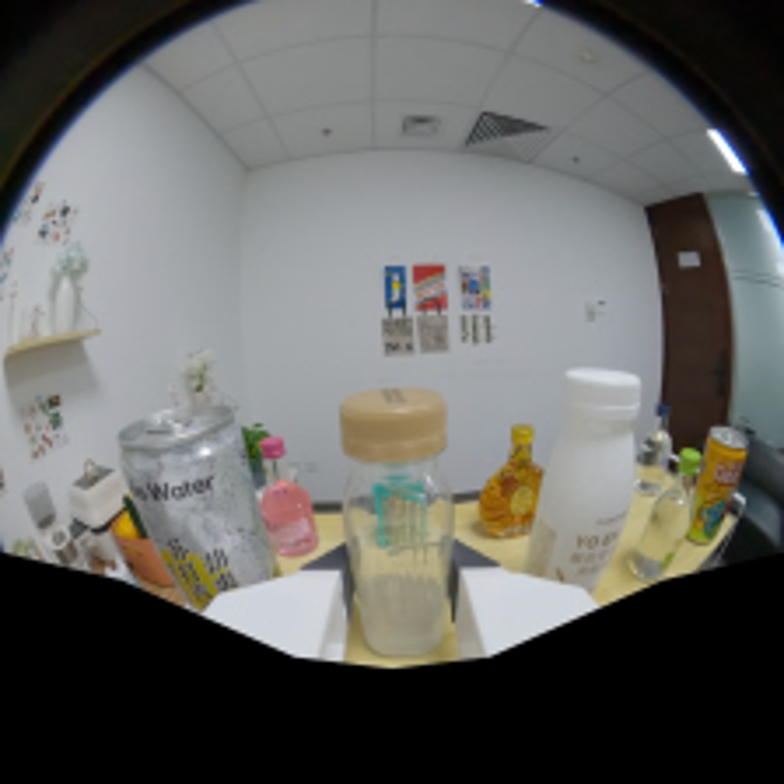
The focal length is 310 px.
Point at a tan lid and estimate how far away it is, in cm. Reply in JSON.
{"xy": [379, 425], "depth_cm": 8.2}
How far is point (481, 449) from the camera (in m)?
2.09
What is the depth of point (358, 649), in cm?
12.8
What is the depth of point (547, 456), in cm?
214.3
